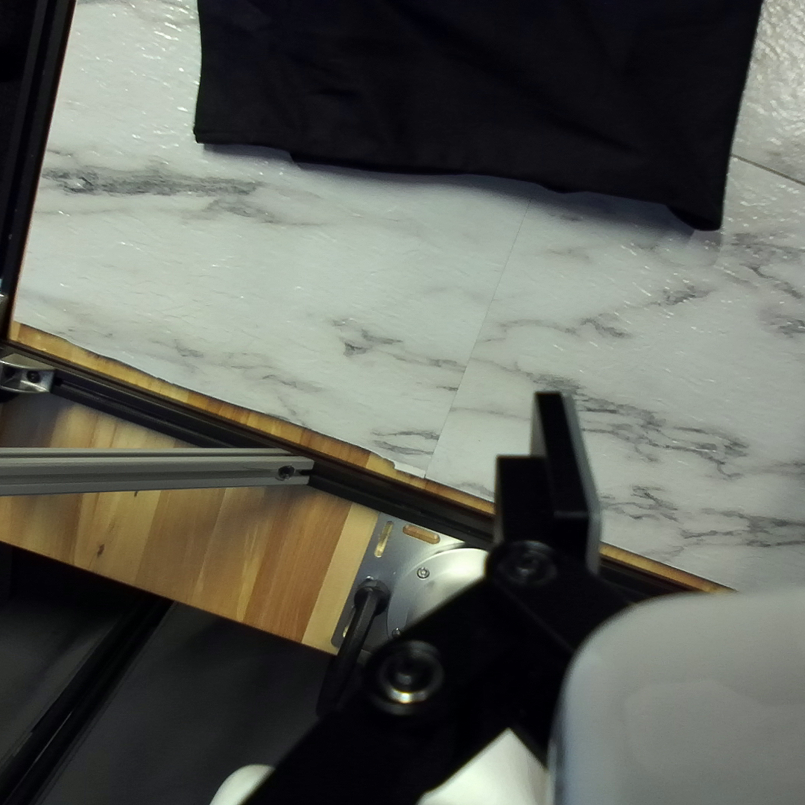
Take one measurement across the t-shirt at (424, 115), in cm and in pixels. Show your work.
Real span ≈ 34.0 cm
Endpoints: (196, 115), (737, 115)
Span in the image = 737 − 196 = 541 px
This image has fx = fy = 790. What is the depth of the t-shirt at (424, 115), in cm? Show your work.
Distance from the camera = focal length × real span ÷ span in the image = 790 × 34.0 ÷ 541 = 49.6 cm
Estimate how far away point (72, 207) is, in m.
0.522
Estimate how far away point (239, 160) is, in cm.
51.0
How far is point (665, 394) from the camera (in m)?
0.545
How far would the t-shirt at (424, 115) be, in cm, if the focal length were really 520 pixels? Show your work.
Distance from the camera = focal length × real span ÷ span in the image = 520 × 34.0 ÷ 541 = 32.7 cm
